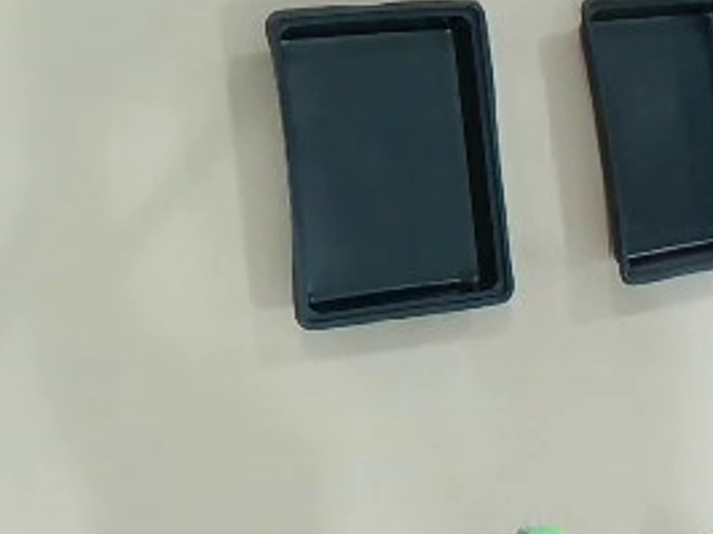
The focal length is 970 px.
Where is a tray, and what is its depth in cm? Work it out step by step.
Pixel: (384, 84)
Endpoints: (375, 5), (404, 315)
Apparent size = √((404 − 375)² + (315 − 5)²) = 311 px
True size ≈ 18.9 cm
Distance = focal length × true size ÷ apparent size = 970 × 18.9 ÷ 311 = 58.9 cm
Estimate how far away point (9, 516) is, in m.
0.58
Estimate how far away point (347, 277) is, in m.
0.60
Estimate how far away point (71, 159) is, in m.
0.57
